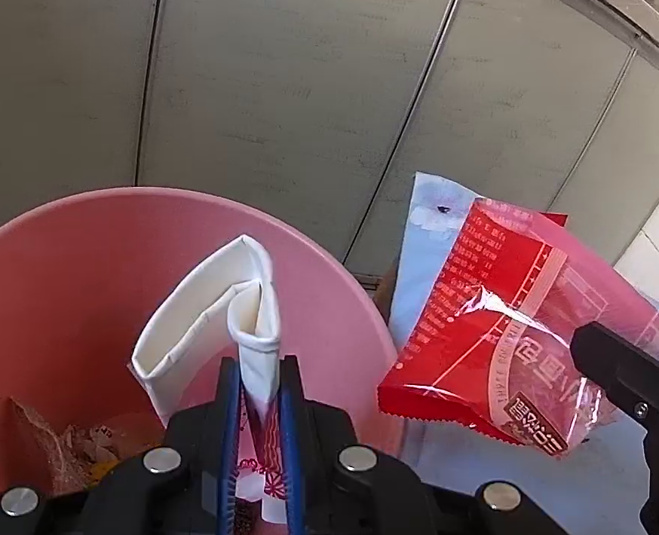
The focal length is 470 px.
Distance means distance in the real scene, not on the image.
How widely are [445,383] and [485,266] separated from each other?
1.80 inches

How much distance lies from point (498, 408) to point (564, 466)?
0.134 metres

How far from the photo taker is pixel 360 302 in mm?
248

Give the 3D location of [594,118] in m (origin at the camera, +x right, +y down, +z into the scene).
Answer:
(0.511, -0.270, 0.746)

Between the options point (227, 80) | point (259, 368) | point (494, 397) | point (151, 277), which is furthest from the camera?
point (227, 80)

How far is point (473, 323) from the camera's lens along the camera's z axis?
0.526ft

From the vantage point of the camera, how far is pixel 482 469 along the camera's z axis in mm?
208

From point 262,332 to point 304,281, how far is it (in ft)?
0.547

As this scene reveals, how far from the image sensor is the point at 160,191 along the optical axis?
0.259m

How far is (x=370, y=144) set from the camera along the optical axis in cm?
71.3

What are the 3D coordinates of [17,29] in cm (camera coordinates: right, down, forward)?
(-41.0, -32.5, 46.4)

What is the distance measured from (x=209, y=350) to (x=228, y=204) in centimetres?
16.5

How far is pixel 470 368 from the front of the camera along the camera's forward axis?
5.95 inches

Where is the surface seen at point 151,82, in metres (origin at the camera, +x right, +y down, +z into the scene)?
(-0.240, -0.257, 0.572)

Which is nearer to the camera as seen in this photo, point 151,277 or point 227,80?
point 151,277

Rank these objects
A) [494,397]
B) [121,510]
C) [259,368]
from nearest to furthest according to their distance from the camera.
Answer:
[121,510], [259,368], [494,397]

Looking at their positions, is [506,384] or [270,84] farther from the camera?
[270,84]

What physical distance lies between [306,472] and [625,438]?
0.287m

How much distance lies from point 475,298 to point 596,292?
0.148ft

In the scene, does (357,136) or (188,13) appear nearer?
(188,13)

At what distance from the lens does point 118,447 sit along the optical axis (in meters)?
0.310

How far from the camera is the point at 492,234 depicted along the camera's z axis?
0.540 feet

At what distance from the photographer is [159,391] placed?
0.383 feet
